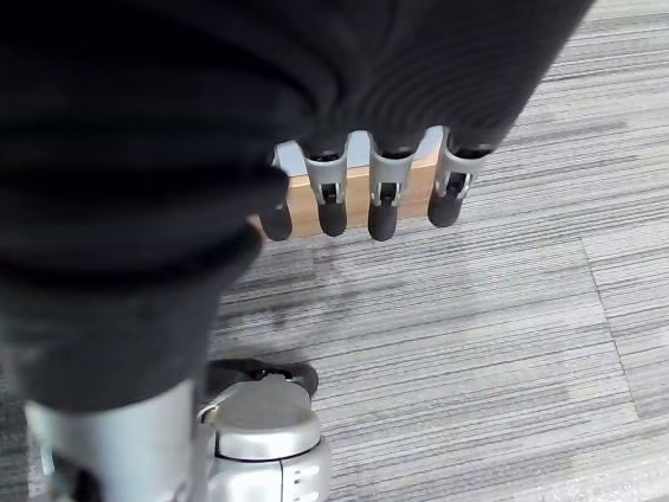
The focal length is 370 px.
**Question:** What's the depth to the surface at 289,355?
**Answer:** Maybe 648 mm.

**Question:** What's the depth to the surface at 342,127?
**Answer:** Maybe 90 mm.

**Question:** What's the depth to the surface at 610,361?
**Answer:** Maybe 674 mm.

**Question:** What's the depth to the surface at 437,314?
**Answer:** Maybe 675 mm.

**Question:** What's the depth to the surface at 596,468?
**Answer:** Maybe 633 mm.

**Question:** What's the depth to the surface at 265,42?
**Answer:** Maybe 48 mm.

